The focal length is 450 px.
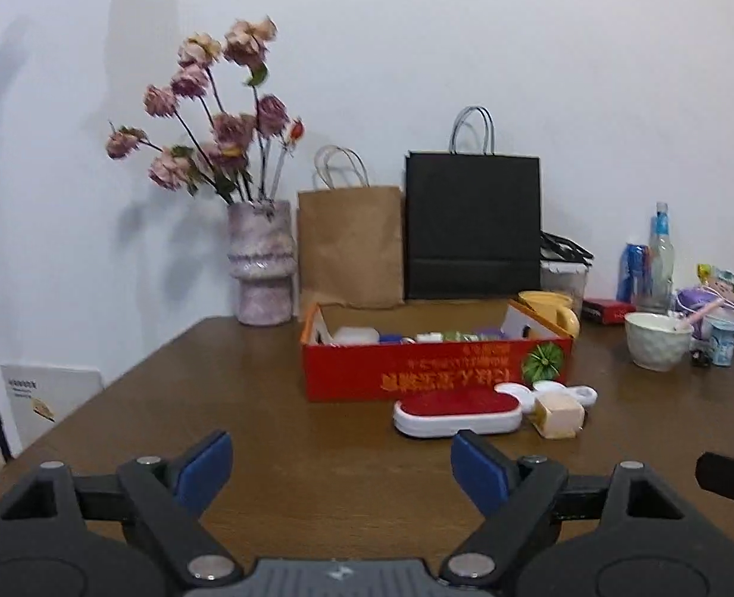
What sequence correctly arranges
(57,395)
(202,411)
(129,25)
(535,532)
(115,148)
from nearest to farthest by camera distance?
1. (535,532)
2. (202,411)
3. (115,148)
4. (129,25)
5. (57,395)

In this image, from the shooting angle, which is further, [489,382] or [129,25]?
[129,25]

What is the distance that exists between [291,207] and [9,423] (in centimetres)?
116.9

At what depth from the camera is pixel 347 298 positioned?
86.1 centimetres

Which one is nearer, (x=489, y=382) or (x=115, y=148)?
(x=489, y=382)

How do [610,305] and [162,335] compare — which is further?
[162,335]

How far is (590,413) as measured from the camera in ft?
1.490

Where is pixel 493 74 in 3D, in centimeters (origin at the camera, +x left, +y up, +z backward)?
(-27.2, 47.9, -83.7)

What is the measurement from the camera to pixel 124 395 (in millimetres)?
508

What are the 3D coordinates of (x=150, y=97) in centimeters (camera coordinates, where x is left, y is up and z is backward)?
(39.1, 37.8, -69.1)

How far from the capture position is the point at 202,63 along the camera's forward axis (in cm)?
64.5

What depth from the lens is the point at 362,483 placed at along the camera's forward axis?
34.6cm

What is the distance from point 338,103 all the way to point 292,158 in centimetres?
15.0

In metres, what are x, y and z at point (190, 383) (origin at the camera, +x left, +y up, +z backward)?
(0.237, -0.113, -0.560)

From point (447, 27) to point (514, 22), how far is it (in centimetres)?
15.6

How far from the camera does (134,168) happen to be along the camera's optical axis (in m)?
0.903

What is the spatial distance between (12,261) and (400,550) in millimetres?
1259

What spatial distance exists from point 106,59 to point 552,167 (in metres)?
1.079

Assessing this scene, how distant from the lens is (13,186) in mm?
913

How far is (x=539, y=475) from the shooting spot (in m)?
0.089

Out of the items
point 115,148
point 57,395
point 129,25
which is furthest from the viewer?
point 57,395

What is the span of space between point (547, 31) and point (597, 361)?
0.718 metres

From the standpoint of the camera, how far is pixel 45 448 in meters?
0.360
